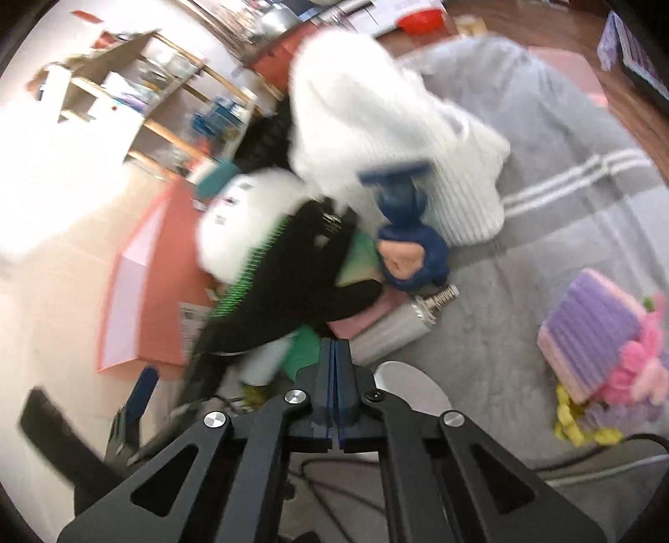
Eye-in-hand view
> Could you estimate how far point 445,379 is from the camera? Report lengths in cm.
The depth is 12.8 centimeters.
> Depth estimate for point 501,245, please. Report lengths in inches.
5.2 inches.
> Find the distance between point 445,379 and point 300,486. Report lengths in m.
Roughly 0.139 meters.
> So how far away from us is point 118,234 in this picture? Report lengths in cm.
Depth: 52.6 centimeters.
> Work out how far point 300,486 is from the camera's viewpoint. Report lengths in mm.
I'd estimate 152 millimeters.
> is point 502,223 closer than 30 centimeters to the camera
yep
